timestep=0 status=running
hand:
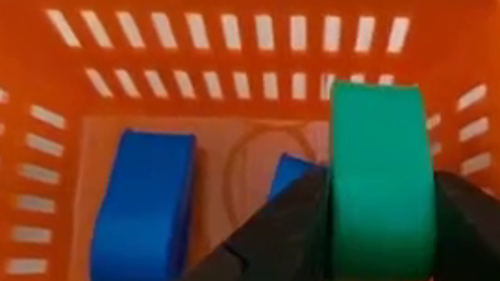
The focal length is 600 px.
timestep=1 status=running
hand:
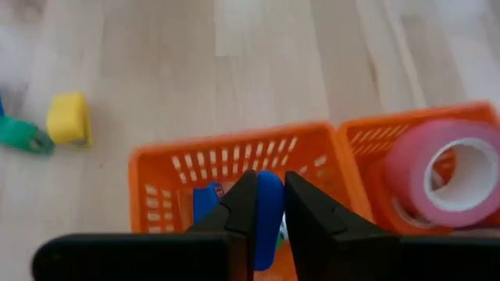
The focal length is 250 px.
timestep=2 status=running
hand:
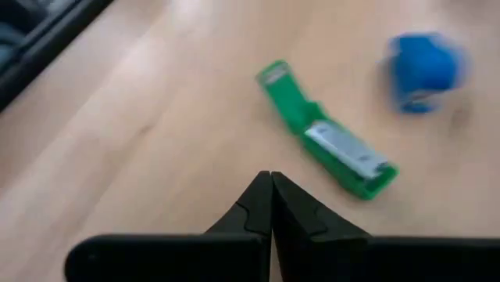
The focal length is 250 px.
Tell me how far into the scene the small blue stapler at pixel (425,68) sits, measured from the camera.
4.3 in
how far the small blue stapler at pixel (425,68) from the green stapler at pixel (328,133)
2.0 in
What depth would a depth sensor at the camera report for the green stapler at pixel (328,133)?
4.5 in
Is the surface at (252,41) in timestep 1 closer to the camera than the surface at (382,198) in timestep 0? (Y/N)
N
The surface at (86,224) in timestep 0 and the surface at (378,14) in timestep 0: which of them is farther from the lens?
the surface at (86,224) in timestep 0
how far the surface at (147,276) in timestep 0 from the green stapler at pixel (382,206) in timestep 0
2.4 in
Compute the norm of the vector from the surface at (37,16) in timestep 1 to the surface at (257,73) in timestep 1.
7.5 in
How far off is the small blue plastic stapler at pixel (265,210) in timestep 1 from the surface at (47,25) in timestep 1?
9.3 in
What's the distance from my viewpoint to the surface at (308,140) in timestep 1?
6.0 in
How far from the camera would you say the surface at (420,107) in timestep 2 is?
4.7 in
